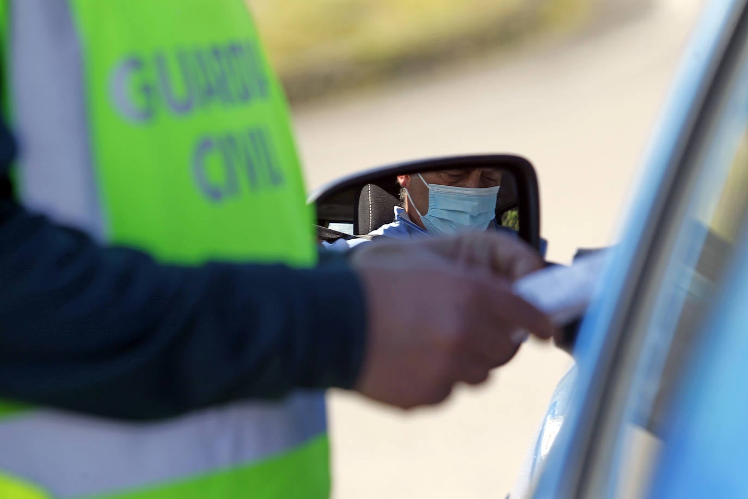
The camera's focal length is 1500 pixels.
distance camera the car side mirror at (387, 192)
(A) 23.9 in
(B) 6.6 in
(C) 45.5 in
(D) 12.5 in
(C) 45.5 in
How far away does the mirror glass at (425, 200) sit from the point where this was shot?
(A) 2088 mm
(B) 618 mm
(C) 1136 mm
(C) 1136 mm
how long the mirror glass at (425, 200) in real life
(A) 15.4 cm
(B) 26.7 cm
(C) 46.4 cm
(A) 15.4 cm
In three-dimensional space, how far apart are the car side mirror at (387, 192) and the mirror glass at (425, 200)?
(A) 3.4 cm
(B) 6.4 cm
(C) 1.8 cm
(A) 3.4 cm
